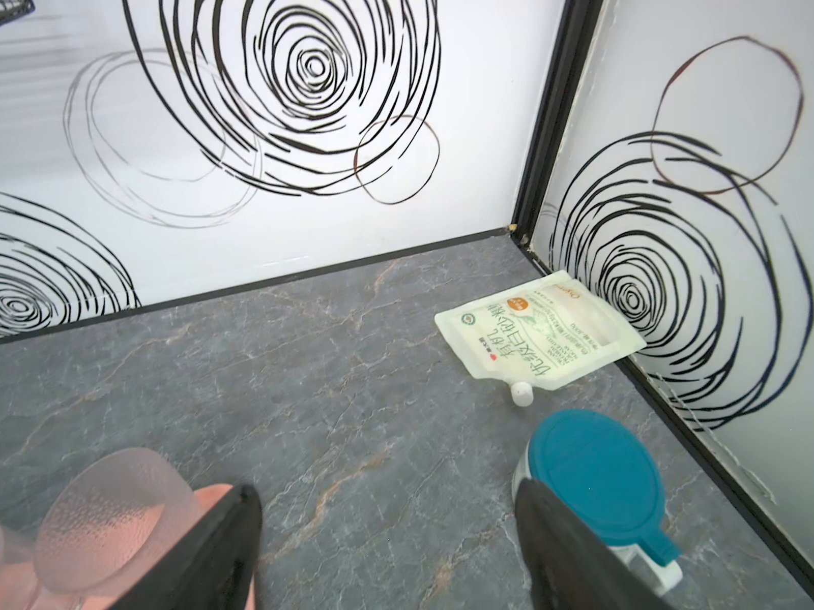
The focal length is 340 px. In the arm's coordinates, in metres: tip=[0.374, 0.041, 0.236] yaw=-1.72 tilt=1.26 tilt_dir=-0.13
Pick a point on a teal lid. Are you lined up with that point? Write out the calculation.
Teal lid: pixel (592, 462)
Spot straight below the gripper: (407, 608)
Offset right in the image ≈ 0.135 m
Offset up in the image ≈ 0.063 m
Image right, in the arm's axes = (cos(yaw), sin(yaw)) = (cos(-1.72), sin(-1.72)) = (-0.149, -0.989)
Image up, in the arm's axes = (-sin(yaw), cos(yaw)) = (0.989, -0.149)
Move = offset right × image right + offset up × image up = 0.135 × (-0.149, -0.989) + 0.063 × (0.989, -0.149) = (0.042, -0.143) m
Target = tip + move = (0.374, 0.041) + (0.042, -0.143) = (0.416, -0.102) m
Distance to move = √(0.042² + (-0.143)²) = 0.149 m
Lined up (within 0.02 m)? 0.149 ≥ 0.02, so no
